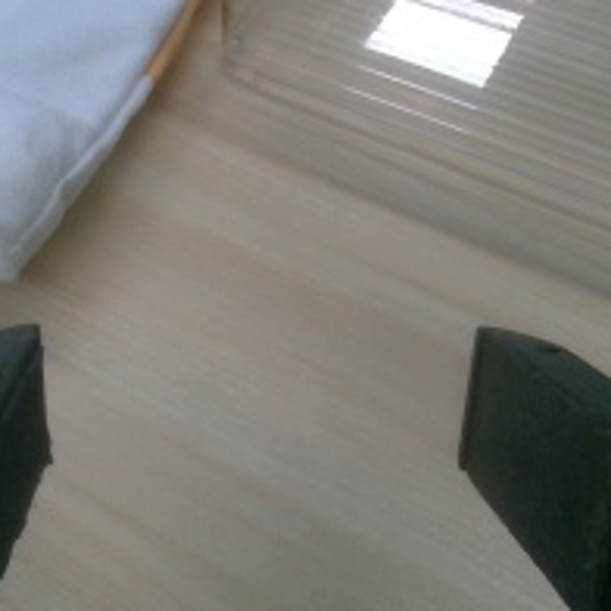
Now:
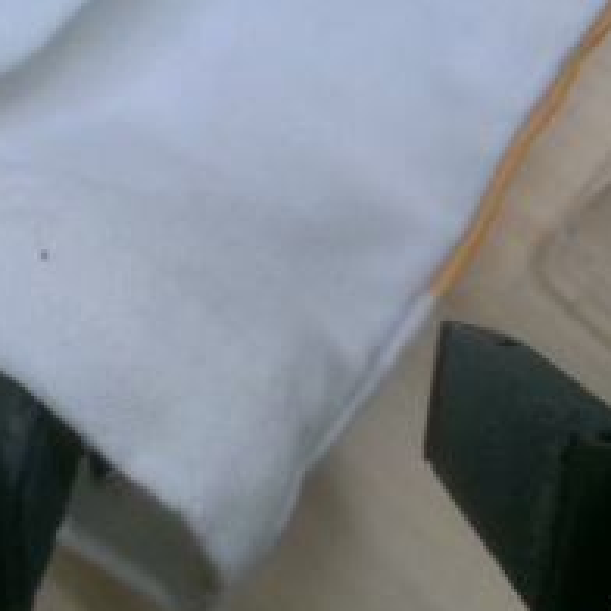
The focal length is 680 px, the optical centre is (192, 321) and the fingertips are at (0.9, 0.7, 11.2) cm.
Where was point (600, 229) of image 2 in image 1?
[258, 32]
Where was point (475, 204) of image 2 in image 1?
[175, 10]
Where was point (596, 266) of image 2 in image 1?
[262, 54]
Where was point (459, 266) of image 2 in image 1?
[168, 59]
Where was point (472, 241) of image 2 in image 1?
[176, 42]
